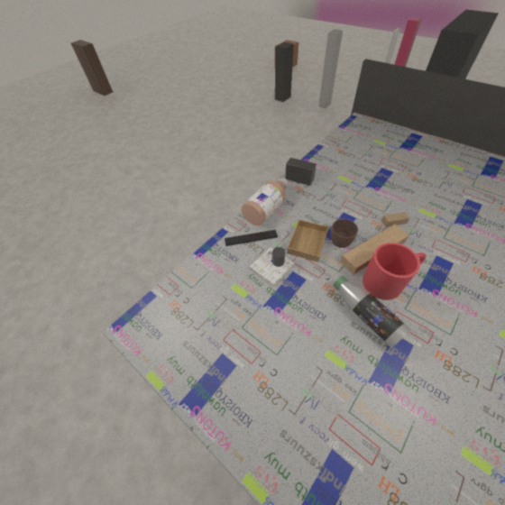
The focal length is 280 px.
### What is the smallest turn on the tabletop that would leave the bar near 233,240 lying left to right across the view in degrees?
10

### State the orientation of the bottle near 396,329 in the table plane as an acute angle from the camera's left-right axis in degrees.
54

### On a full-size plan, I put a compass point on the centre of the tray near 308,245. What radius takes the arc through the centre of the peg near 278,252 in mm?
97

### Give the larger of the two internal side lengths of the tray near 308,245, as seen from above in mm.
92

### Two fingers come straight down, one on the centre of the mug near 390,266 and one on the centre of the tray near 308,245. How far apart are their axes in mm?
188

